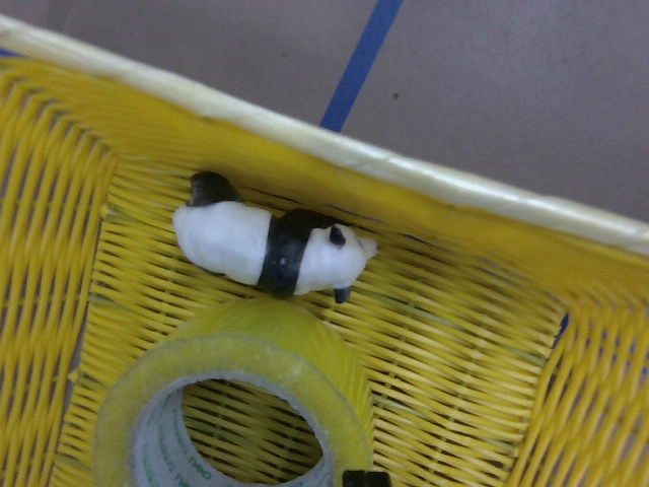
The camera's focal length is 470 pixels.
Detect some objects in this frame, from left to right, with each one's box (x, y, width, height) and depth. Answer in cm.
yellow woven basket: [0, 17, 649, 469]; 21.1 cm
yellow tape roll: [94, 299, 278, 188]; 18.9 cm
panda figurine: [173, 171, 204, 132]; 17.6 cm

